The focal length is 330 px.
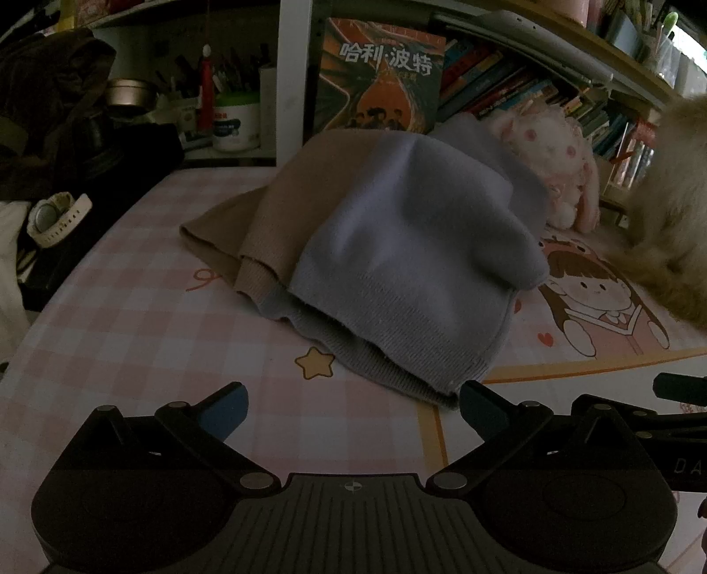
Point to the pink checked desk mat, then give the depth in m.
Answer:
(132, 335), 0.203 m

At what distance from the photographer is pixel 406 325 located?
22.6cm

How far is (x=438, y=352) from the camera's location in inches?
8.41

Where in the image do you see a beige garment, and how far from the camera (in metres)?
(274, 207), 0.261 metres

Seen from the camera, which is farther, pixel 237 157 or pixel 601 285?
pixel 237 157

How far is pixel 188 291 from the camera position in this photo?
24.3 centimetres

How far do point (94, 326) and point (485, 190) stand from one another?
33.9 cm

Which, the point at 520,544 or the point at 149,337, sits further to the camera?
the point at 149,337

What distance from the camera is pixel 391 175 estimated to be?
252 mm

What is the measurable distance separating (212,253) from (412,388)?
0.206 meters

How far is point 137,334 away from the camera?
0.204 metres

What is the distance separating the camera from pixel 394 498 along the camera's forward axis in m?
0.054

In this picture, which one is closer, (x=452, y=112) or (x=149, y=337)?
(x=149, y=337)

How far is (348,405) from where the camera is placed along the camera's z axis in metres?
0.186

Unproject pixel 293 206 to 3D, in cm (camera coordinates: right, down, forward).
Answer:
(-5.1, -8.1, 26.3)

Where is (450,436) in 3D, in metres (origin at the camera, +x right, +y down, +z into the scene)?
(0.055, 0.077, 0.176)

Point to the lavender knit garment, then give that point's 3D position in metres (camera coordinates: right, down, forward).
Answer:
(410, 247), at (0.045, -0.046, 0.263)

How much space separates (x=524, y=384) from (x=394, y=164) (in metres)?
0.197

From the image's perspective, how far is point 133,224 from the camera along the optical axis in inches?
12.17

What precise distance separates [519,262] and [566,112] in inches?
17.34
